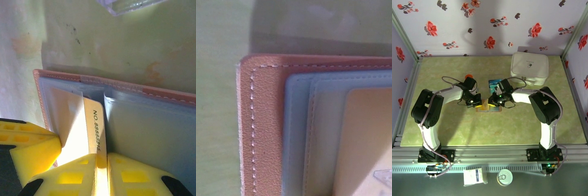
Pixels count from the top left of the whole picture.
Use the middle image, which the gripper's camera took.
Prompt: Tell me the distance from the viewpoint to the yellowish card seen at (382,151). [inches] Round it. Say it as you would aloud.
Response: Four inches.

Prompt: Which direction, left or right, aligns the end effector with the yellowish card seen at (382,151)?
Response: Right.

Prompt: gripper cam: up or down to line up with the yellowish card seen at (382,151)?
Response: Up.

